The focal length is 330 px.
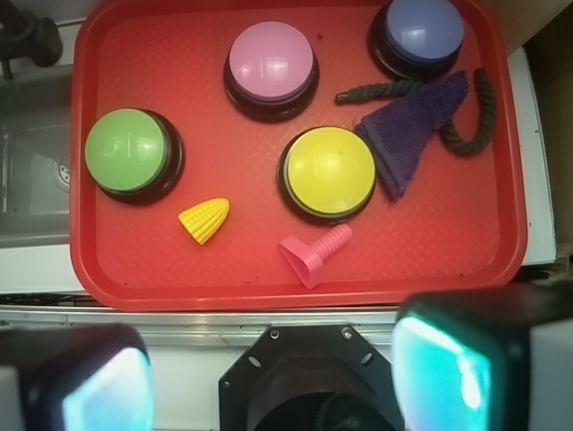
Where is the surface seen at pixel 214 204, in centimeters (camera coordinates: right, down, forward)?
(-6.0, -1.0, 27.3)

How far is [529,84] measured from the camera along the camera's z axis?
32.6 centimetres

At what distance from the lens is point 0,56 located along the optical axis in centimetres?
27.9

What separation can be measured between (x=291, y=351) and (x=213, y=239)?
4.51 inches

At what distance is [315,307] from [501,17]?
13.04 inches

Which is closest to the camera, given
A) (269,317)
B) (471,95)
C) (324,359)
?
(324,359)

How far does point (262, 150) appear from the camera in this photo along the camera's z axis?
0.981 ft

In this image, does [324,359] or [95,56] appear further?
[95,56]

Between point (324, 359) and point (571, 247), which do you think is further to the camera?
point (571, 247)

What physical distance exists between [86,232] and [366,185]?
0.788 ft

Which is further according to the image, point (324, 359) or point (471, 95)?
point (471, 95)

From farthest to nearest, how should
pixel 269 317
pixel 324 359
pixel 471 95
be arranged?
pixel 471 95, pixel 269 317, pixel 324 359

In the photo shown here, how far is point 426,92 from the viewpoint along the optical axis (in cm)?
29.0

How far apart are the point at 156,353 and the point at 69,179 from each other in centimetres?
17.6

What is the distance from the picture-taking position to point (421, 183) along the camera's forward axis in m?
0.30

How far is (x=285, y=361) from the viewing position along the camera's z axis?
0.24m

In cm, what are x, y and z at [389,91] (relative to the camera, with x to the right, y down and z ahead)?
(9.4, -11.4, 30.3)

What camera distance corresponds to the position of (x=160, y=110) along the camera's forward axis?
29.9 centimetres

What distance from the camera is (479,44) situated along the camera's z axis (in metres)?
0.32

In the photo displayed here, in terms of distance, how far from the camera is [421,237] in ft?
0.98

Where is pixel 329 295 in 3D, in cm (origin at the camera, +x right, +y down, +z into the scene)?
(3.6, 6.7, 27.3)

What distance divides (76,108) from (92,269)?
144 mm

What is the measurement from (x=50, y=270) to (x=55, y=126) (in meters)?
0.13
